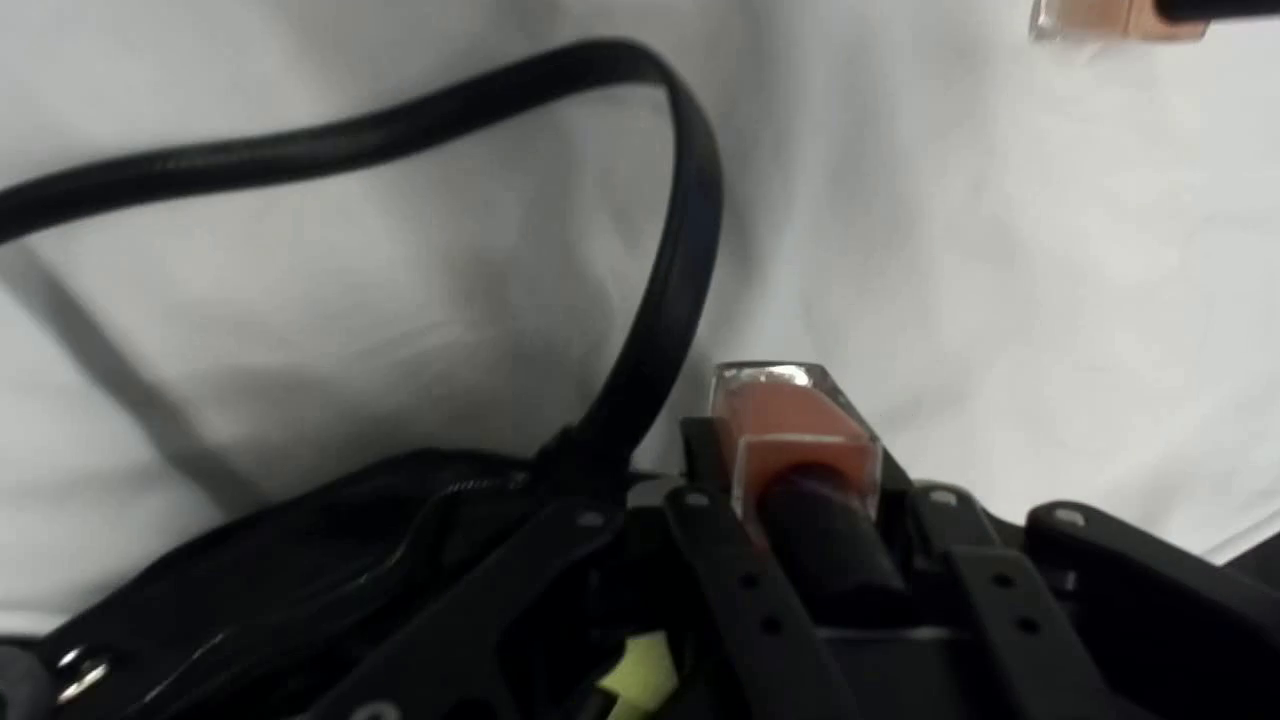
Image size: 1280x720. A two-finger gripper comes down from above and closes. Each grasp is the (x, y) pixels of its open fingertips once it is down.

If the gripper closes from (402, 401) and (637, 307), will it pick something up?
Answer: No

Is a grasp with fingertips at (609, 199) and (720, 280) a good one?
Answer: Yes

